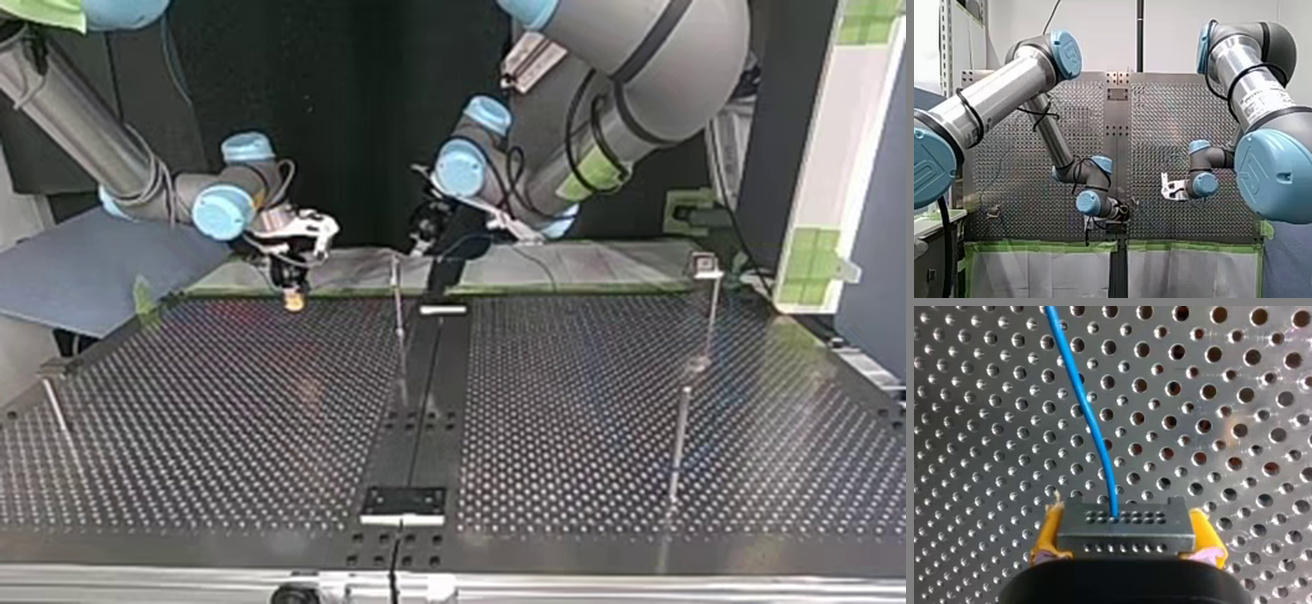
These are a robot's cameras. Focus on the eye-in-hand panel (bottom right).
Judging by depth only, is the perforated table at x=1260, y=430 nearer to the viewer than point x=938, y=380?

yes

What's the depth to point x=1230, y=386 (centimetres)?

That's 20.7 centimetres.

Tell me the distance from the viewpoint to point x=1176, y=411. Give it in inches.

It's about 8.7 inches away.

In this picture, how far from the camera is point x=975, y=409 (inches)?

10.5 inches, roughly.

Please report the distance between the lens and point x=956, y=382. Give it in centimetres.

About 26.7 centimetres.

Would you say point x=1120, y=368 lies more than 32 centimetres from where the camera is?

no

